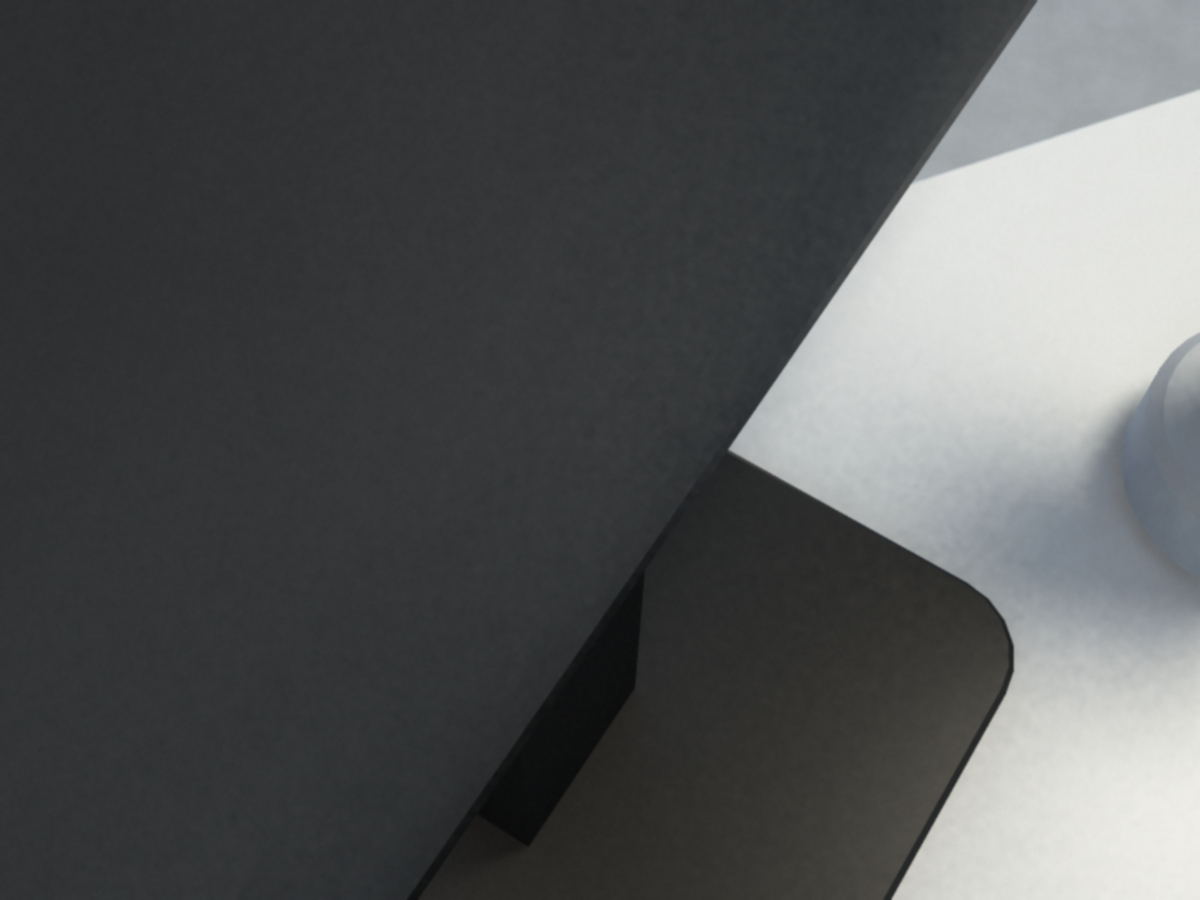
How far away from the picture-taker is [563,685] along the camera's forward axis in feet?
1.187

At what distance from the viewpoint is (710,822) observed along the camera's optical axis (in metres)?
0.479

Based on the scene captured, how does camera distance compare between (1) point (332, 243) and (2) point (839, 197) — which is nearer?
(1) point (332, 243)

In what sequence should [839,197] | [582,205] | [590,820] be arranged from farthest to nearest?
[590,820]
[839,197]
[582,205]

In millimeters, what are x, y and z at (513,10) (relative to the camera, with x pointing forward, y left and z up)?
(175, 9, 44)

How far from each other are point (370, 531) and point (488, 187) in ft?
0.156

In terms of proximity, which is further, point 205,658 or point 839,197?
point 839,197

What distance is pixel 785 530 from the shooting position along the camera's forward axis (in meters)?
0.522

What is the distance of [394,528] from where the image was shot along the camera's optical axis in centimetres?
22.1

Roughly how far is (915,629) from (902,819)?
5.7 cm

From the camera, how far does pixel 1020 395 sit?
0.557m

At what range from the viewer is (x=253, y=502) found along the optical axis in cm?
17.9

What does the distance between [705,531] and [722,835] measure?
9.3cm

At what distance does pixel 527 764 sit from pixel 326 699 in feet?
0.633

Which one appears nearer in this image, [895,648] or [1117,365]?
[895,648]

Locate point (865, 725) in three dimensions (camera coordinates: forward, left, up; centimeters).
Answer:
(49.3, -7.5, -7.8)

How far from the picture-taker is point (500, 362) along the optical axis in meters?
0.225

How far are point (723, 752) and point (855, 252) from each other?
15.7 centimetres

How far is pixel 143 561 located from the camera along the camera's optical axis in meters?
0.164

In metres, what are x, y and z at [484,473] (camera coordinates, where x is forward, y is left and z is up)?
(0.242, 0.016, -0.003)

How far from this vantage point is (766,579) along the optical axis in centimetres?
51.4

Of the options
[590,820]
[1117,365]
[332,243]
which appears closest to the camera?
[332,243]

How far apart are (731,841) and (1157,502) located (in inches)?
6.46
